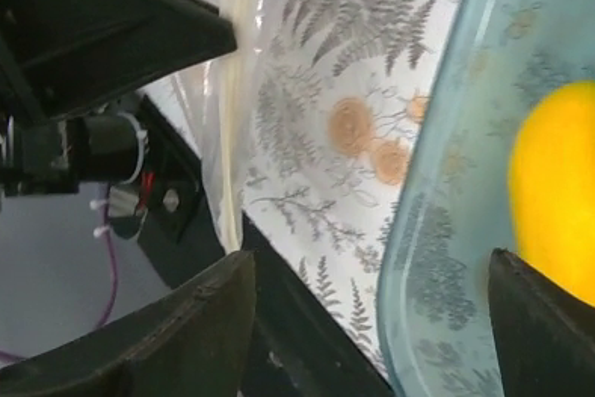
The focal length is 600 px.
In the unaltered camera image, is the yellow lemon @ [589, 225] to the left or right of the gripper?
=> Right
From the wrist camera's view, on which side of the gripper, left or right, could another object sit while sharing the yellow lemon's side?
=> Right
